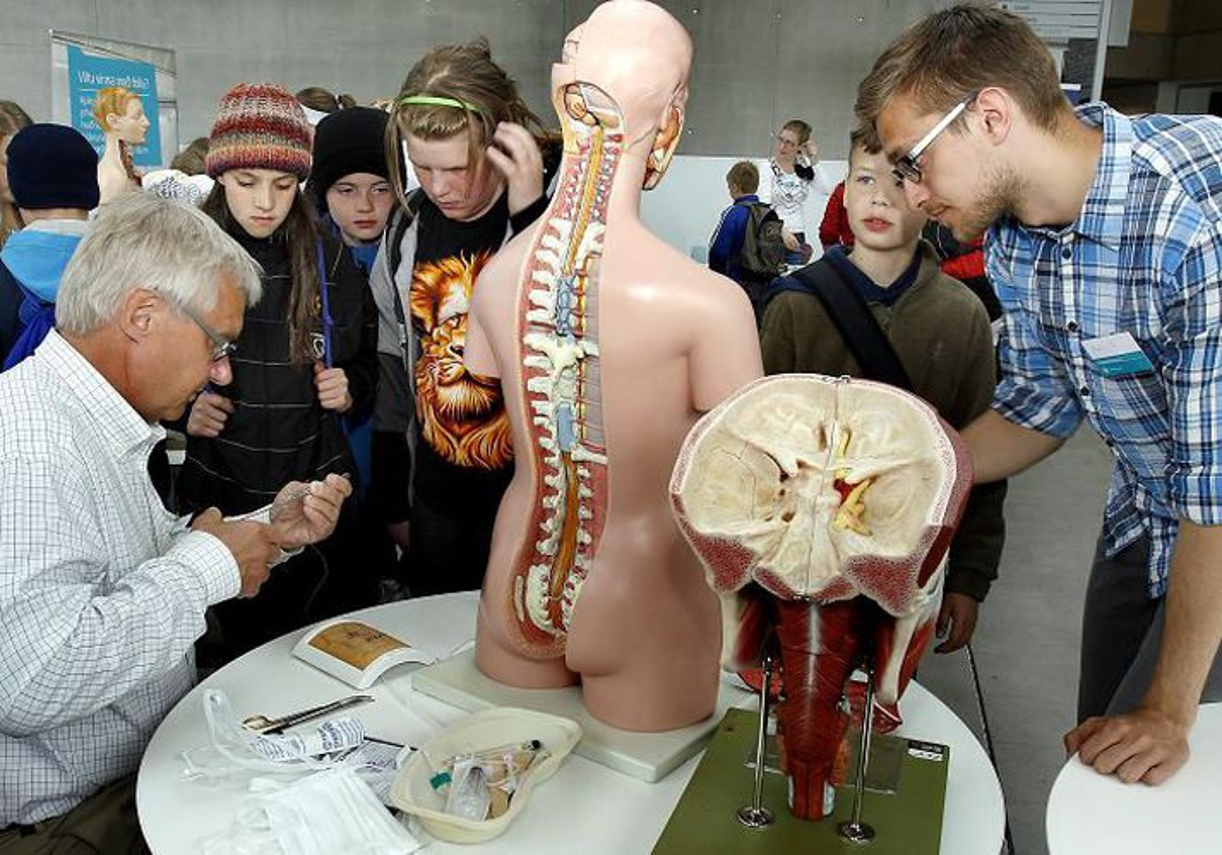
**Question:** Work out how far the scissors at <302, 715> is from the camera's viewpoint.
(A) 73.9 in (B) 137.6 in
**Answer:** A

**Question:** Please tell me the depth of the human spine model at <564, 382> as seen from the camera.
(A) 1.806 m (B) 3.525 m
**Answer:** A

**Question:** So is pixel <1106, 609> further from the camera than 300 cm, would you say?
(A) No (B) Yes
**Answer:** A

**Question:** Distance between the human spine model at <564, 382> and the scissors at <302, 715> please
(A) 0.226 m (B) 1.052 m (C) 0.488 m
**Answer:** C

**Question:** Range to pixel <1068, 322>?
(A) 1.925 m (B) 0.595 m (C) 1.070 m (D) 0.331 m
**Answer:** A

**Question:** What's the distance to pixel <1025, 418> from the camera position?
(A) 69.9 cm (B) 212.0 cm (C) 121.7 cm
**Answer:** B

